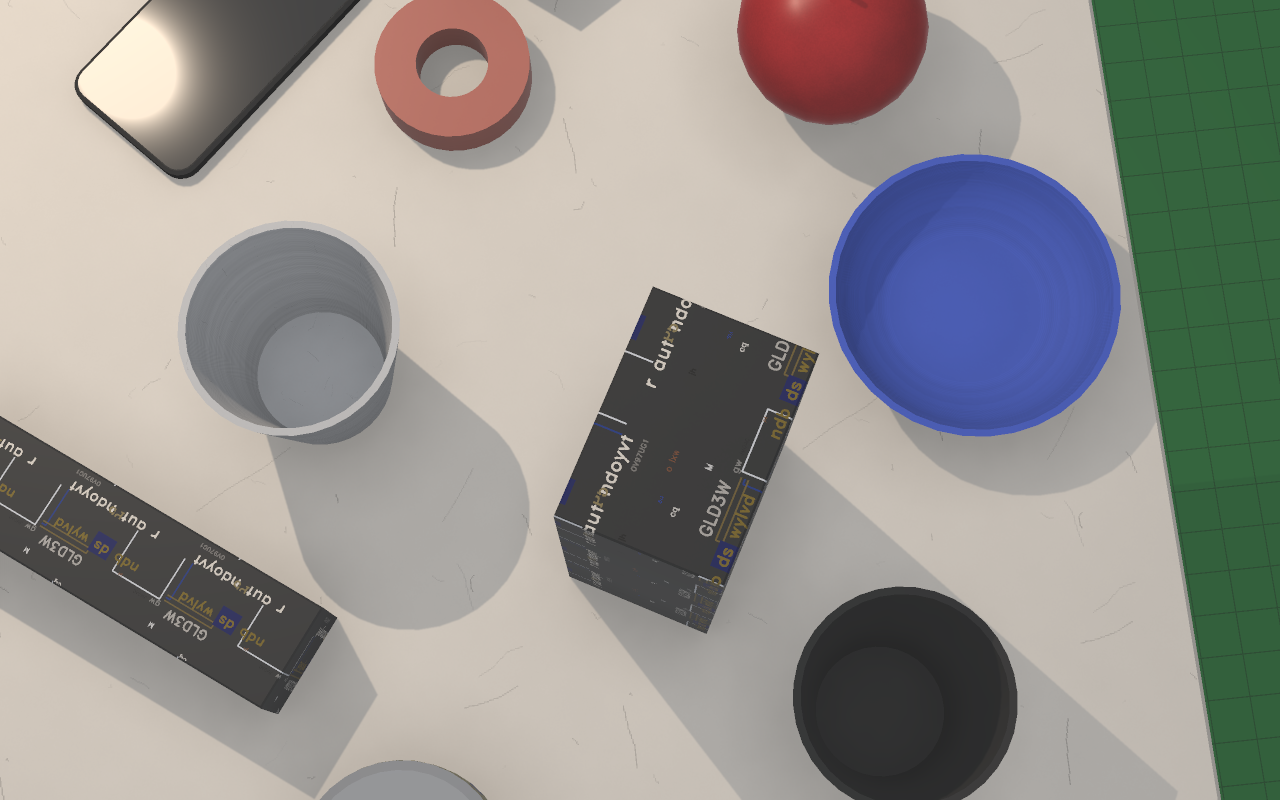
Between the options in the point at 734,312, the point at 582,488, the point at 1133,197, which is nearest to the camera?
the point at 582,488

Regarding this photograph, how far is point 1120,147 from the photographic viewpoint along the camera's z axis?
5.833 feet

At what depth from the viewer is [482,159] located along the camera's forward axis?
891 millimetres

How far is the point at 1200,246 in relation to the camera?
1.759 m

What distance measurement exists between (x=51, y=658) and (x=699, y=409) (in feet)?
1.068

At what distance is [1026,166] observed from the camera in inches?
33.87

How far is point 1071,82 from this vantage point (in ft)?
2.951

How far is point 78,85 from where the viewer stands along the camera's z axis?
0.890 metres

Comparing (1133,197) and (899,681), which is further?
(1133,197)

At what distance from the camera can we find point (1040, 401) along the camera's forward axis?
2.788 feet

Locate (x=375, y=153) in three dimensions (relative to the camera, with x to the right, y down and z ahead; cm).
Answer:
(-11.8, -11.0, 89.2)

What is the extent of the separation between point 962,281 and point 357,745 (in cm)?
32.8

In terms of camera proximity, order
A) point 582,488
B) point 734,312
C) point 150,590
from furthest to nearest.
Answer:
point 734,312, point 150,590, point 582,488

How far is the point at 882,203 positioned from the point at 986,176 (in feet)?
0.155

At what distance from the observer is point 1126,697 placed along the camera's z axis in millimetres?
842

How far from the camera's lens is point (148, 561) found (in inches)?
31.99

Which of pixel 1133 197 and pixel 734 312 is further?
pixel 1133 197

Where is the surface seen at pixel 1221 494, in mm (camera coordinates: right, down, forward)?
(498, 81, 1712)

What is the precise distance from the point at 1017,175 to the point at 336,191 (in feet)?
0.980

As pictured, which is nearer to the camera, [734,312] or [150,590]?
[150,590]

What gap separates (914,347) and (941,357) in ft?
0.041

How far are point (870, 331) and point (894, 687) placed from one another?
6.01 inches

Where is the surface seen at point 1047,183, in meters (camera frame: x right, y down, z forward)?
(0.175, -0.093, 0.859)
